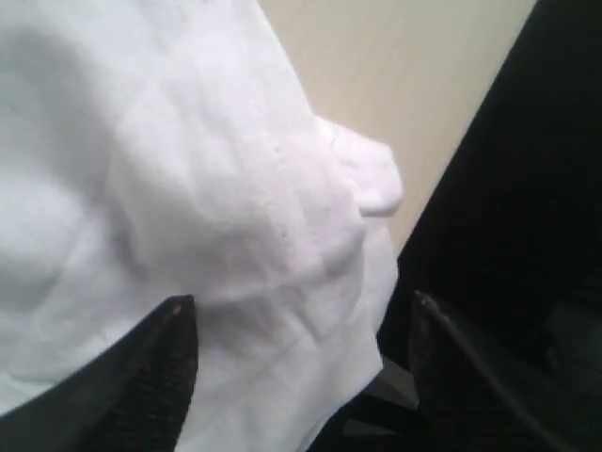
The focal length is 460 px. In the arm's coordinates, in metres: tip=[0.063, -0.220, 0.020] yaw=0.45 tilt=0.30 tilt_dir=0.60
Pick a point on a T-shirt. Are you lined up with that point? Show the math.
T-shirt: at (189, 188)
Going straight down, the gripper lands at: (282, 286)
Gap right in the image ~ -0.025 m
Gap up in the image ~ 0.032 m
Image right, in the arm's axes = (cos(yaw), sin(yaw)) = (cos(0.45), sin(0.45)) = (0.900, 0.435)
Image up, in the arm's axes = (-sin(yaw), cos(yaw)) = (-0.435, 0.900)
Move = gap right * image right + gap up * image up = -0.025 * (0.900, 0.435) + 0.032 * (-0.435, 0.900) = (-0.036, 0.018) m
Goal = tip + move = (0.063, -0.220) + (-0.036, 0.018) = (0.027, -0.202) m
Length of the move = sqrt((-0.036)**2 + 0.018**2) = 0.040 m
Lined up (within 0.02 m)? 0.040 >= 0.02, so no
